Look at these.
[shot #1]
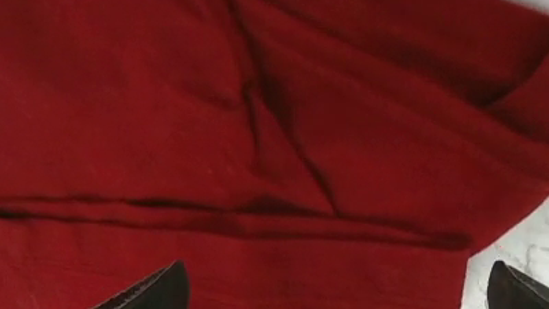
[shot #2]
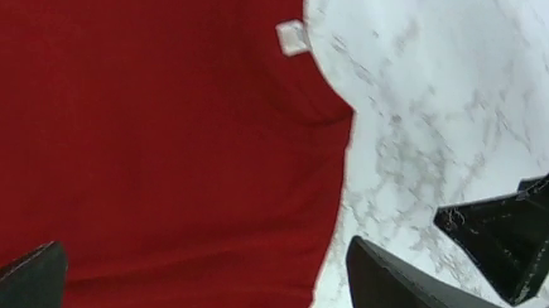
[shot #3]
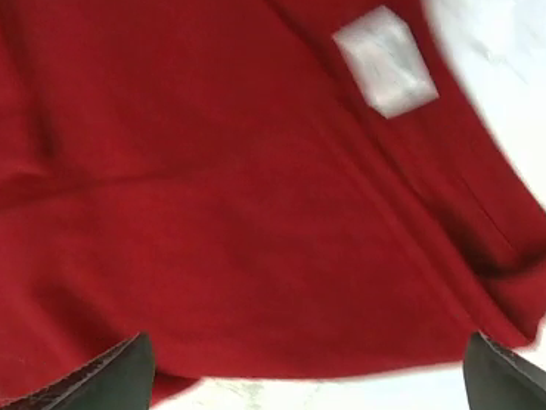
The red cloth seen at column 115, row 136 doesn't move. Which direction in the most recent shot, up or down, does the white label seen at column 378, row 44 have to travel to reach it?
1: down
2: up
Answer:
1
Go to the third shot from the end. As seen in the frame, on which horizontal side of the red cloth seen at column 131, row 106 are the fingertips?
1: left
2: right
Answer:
2
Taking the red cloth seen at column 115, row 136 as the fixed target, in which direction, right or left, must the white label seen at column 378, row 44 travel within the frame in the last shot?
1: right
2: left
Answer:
2
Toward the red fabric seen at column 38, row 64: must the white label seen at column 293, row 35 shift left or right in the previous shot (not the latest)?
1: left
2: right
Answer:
1
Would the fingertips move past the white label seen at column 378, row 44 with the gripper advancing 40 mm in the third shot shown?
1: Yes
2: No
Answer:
2
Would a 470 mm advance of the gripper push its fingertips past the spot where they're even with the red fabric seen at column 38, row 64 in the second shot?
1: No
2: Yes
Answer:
2
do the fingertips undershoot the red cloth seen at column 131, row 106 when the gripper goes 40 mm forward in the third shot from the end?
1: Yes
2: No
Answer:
1
